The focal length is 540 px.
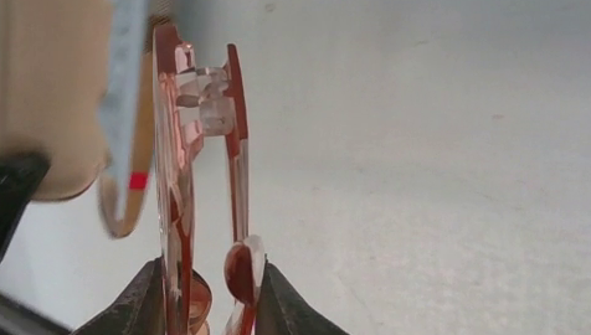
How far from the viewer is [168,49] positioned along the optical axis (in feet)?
0.36

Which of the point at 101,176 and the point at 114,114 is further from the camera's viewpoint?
the point at 101,176

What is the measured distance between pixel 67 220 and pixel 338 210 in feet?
0.82

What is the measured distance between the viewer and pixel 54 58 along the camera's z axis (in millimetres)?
278

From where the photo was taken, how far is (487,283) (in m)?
0.23

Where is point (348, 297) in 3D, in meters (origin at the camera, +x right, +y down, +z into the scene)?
(0.025, 0.064, 0.266)

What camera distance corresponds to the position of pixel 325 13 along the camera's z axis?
24.0cm

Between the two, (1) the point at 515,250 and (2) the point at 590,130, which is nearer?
(2) the point at 590,130

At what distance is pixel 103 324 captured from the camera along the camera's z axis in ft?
0.30

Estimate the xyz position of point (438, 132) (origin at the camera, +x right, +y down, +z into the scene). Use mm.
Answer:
(55, -13, 223)

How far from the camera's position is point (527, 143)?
0.21 m

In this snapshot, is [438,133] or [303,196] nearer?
[438,133]

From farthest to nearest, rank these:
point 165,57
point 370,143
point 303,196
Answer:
point 303,196 → point 370,143 → point 165,57

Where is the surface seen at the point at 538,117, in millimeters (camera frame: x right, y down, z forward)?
(84, -17, 203)

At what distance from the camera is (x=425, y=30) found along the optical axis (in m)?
0.22

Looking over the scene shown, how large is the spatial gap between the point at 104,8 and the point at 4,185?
0.363 ft

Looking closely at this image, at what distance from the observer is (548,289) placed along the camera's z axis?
21.3cm

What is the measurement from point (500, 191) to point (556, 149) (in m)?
0.02

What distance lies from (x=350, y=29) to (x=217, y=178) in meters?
0.11

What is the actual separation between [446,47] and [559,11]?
3.7 cm

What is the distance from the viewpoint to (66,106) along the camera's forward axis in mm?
291

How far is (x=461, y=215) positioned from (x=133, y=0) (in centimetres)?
17.0

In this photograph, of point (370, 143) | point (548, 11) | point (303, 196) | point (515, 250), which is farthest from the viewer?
point (303, 196)
